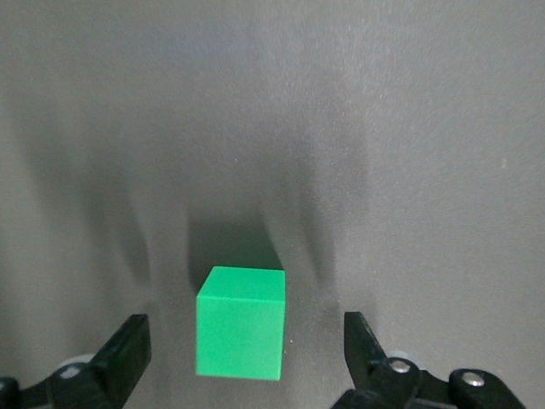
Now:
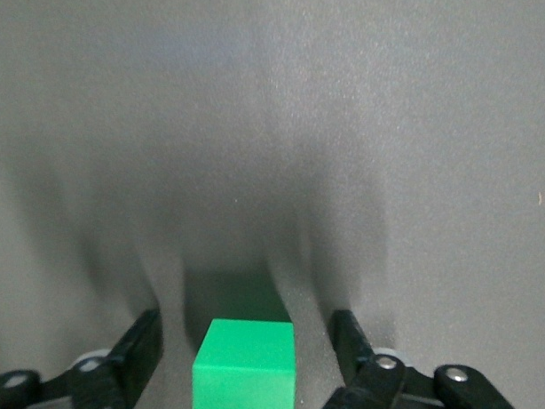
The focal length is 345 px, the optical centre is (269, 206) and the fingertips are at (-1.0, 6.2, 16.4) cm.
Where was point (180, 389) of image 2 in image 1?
[184, 329]
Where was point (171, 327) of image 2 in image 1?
[177, 273]
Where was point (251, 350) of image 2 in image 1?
[248, 287]
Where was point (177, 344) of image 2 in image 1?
[181, 288]
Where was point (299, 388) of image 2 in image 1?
[289, 330]
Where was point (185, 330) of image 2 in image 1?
[189, 276]
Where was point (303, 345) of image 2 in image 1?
[293, 291]
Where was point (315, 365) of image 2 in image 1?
[303, 309]
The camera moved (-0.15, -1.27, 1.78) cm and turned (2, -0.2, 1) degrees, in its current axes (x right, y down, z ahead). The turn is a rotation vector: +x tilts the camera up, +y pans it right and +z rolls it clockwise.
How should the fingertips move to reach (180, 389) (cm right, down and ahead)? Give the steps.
In image 1: (184, 329)
Lens distortion: small
Corrected for the turn = (184, 329) rotated by (-2, 0.2, -1) degrees = (186, 344)
Disparity in y = 344 − 389 = -45 px
Pixels from centre = 344 − 206 = 138 px
Depth = (focal length × move down − pixels from centre × move ahead) / disparity = (345 × (-1.27) − 138 × 1.78) / (-45) = (-438.15 − 245.64) / (-45) = -683.79 / (-45) = 15.2 cm
Right of the camera = (x − centre x) × depth / focal length = (180 − 269) × 15.2 / 345 = -3.9 cm
Down from the camera = (y − centre y) × depth / focal length = (389 − 206) × 15.2 / 345 = 8.1 cm
From the fingertips = (right, down, depth) − fingertips = (-3.9, 8.1, 15.2) − (-1.0, 6.2, 16.4) = (-2.9, 1.9, -1.2) cm
Would closing now pinch that exact spot? maybe
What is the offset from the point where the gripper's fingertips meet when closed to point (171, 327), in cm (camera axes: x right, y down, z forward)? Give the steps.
In image 1: (177, 273)
Lens distortion: small
Corrected for the turn = (177, 273) rotated by (-2, 0.2, -1) degrees = (179, 287)
Disparity in y = 287 − 327 = -40 px
Pixels from centre = 287 − 206 = 81 px
Depth = (focal length × move down − pixels from centre × move ahead) / disparity = (345 × (-1.27) − 81 × 1.78) / (-40) = (-438.15 − 144.18) / (-40) = -582.33 / (-40) = 14.6 cm
Right of the camera = (x − centre x) × depth / focal length = (171 − 269) × 14.6 / 345 = -4.1 cm
Down from the camera = (y − centre y) × depth / focal length = (327 − 206) × 14.6 / 345 = 5.1 cm
From the fingertips = (right, down, depth) − fingertips = (-4.1, 5.1, 14.6) − (-1.0, 6.2, 16.4) = (-3.1, -1.1, -1.8) cm
Would closing now pinch that exact spot? maybe
